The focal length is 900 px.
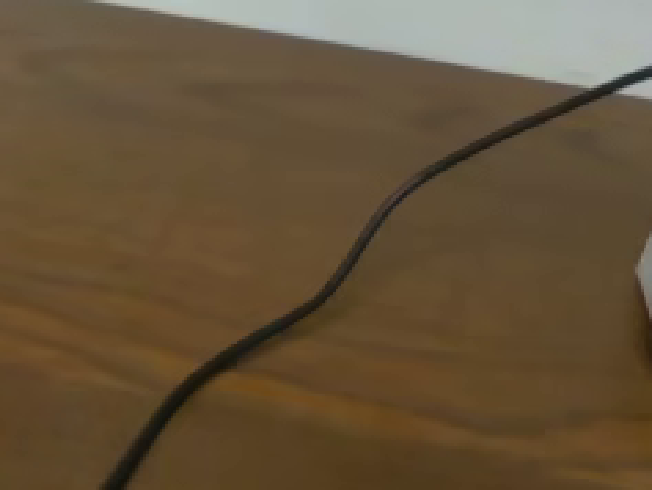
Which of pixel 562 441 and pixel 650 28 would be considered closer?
pixel 562 441

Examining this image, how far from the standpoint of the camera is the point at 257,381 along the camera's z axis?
13.50 inches

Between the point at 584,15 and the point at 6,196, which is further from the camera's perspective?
the point at 584,15

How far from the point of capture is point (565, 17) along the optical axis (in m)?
0.589

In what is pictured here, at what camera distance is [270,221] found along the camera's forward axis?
430 millimetres

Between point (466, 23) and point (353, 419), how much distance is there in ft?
1.152

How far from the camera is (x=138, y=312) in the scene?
1.199ft

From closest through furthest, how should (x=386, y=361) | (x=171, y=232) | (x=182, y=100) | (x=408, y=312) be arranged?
(x=386, y=361), (x=408, y=312), (x=171, y=232), (x=182, y=100)

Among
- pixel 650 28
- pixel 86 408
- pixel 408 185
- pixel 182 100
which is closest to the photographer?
pixel 86 408

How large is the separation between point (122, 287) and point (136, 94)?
17.7 centimetres

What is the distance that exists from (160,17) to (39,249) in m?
0.274

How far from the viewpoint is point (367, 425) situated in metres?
0.331

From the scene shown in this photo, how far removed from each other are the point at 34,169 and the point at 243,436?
0.653 ft

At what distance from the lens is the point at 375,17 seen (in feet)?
1.979

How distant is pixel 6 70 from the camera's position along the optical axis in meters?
0.525

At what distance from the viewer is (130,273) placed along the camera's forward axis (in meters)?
0.384

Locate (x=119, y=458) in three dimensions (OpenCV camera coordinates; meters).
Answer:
(-0.069, 0.071, 0.305)

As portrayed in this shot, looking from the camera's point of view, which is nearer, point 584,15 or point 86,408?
point 86,408

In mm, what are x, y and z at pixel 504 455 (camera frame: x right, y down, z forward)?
(64, 75, 326)

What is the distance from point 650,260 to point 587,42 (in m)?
0.260

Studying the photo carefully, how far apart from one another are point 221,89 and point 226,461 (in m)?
0.283

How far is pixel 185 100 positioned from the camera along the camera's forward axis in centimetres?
51.8

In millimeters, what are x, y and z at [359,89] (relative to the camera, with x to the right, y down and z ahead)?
(21, -98, 557)
